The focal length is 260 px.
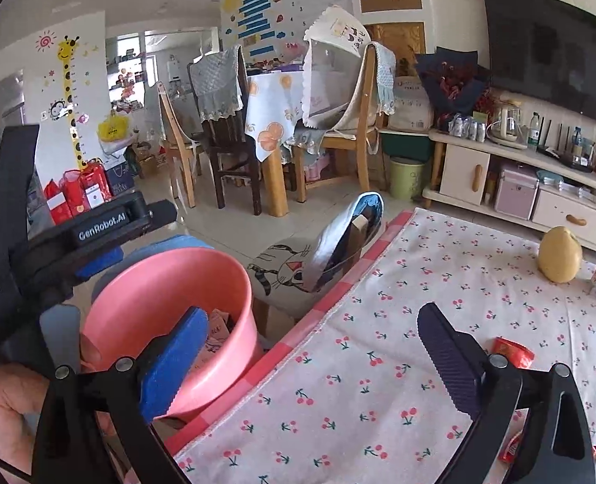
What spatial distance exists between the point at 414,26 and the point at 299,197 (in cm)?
133.9

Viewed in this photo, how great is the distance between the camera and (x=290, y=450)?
15.6 cm

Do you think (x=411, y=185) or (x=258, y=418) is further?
(x=411, y=185)

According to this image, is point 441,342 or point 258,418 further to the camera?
point 258,418

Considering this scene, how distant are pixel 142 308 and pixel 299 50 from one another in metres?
1.445

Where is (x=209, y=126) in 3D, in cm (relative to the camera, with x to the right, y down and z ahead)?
(-52.7, -66.8, 135.7)

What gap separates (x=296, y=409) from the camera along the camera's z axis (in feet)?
0.617

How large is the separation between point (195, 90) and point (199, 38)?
12.510ft

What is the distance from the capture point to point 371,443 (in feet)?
0.500

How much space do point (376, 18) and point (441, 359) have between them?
1870 millimetres

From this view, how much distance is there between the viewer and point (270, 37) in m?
1.721

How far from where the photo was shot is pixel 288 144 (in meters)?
1.387

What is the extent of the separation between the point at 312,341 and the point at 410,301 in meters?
0.122

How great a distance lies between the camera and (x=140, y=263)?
1.012 feet

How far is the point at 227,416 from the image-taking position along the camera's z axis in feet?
0.599

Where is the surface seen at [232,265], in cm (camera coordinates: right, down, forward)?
(-7.6, 2.7, 29.5)

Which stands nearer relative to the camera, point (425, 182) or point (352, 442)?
point (352, 442)

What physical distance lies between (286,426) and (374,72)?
50.02 inches

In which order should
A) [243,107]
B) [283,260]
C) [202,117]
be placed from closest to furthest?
[283,260] < [243,107] < [202,117]

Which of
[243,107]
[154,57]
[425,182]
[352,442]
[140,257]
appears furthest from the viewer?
[154,57]

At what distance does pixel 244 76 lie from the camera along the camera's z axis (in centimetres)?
102.3

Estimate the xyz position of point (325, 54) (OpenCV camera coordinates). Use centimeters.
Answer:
(13.1, -99.2, 111.5)

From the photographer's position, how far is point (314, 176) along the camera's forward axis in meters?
1.763
